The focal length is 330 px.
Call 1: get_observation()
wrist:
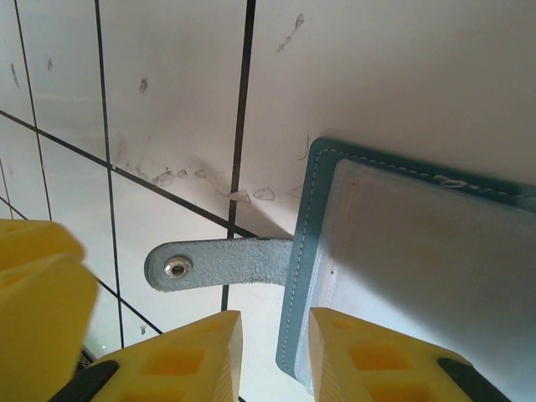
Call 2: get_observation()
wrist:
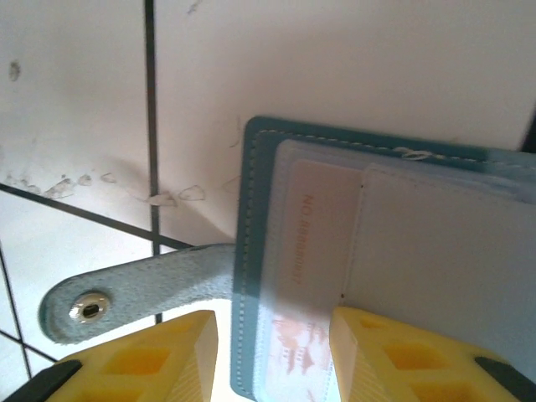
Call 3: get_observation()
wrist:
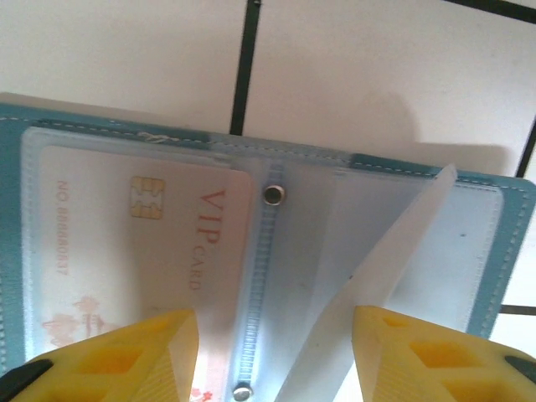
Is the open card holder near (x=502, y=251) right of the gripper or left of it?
right

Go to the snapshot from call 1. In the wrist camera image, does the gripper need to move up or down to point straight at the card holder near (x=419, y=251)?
up

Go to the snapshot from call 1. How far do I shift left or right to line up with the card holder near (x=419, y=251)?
4.1 cm to the right

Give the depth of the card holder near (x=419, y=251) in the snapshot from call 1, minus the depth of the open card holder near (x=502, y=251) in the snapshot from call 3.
-2.4 cm

